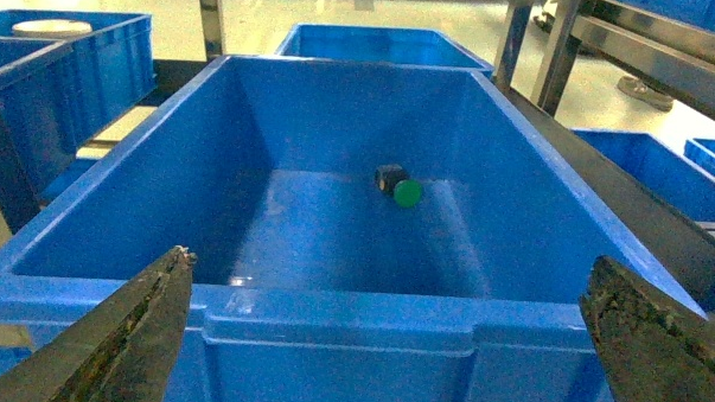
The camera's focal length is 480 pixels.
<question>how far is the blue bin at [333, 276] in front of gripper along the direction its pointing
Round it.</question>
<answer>31 cm</answer>
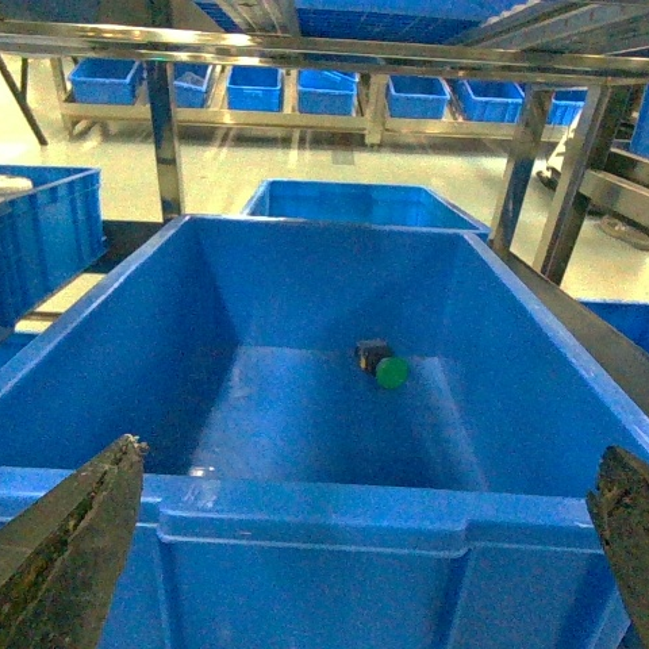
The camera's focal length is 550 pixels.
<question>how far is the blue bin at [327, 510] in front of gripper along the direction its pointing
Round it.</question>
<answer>7 cm</answer>
